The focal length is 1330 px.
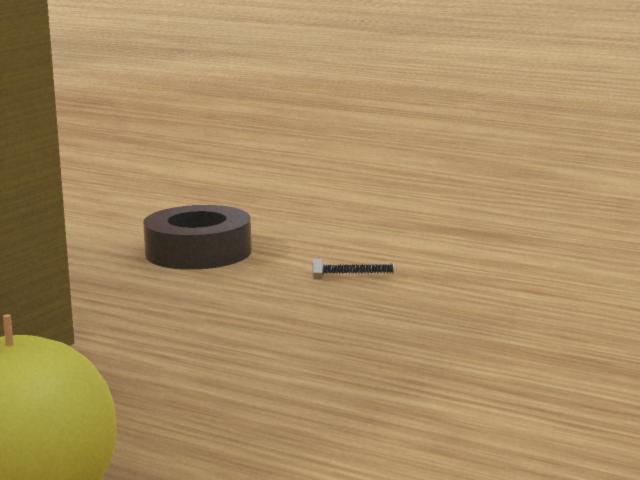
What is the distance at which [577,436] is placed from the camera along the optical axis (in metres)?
0.50

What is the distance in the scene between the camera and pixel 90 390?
429 millimetres

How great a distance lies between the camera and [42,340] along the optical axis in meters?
0.44

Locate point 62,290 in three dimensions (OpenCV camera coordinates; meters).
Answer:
(-0.114, 0.022, 0.585)

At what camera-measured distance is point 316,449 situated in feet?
1.61

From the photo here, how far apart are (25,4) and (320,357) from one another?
19.3cm

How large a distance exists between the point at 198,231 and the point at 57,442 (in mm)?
288

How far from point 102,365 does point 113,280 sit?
0.11 meters

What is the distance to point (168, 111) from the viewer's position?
42.85 inches

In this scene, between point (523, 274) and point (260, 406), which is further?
point (523, 274)

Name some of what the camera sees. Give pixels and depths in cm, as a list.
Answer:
- bolt [348,268]: 67.3 cm

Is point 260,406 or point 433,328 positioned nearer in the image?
point 260,406

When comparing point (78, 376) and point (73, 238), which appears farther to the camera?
point (73, 238)

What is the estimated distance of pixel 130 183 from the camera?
2.845ft

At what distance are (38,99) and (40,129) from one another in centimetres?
1.3

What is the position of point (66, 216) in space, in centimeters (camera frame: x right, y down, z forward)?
(-15.2, -1.4, 79.5)

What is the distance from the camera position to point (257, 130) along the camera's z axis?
3.324 ft

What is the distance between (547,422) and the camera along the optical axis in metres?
0.51
